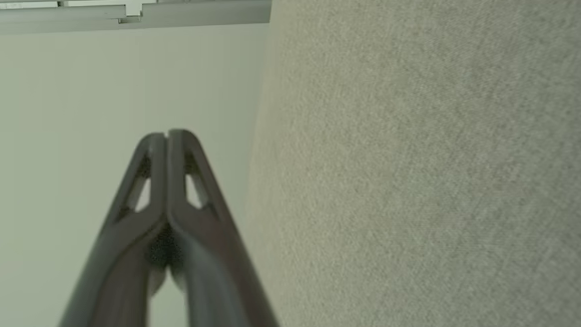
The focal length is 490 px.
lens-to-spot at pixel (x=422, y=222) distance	238 millimeters
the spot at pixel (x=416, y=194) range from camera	239 millimeters
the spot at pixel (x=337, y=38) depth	291 millimeters
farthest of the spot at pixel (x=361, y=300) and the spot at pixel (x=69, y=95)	The spot at pixel (x=69, y=95)
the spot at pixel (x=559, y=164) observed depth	173 millimeters
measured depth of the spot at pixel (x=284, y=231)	406 millimeters
